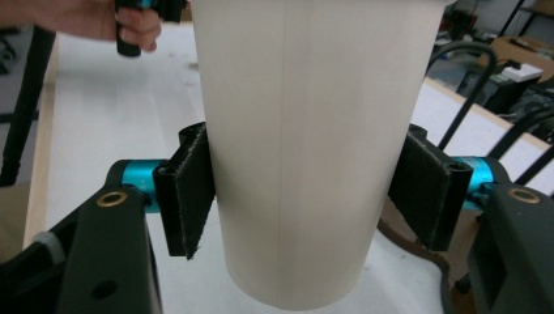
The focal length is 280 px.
**Give me the depth of the spot at pixel 289,111.**
around 6.9 centimeters

**Say the depth of the cup at 301,143.**
around 7.3 centimeters

**is the spot at pixel 309,84 more distant from the lens than the spot at pixel 96,81
Reply YES or NO.**
NO

**The spot at pixel 247,181 closer than 5 centimeters to the lens? Reply YES or NO.**
NO

**Which is farther from the spot the photo was taken from, the spot at pixel 515,39 or the spot at pixel 246,29?**
the spot at pixel 515,39

**Find the distance between the spot at pixel 413,22 and the camera.**
around 6.2 centimeters

**Can you estimate how far the cup at 301,143 is from the spot at pixel 309,84?**
around 1.5 centimeters

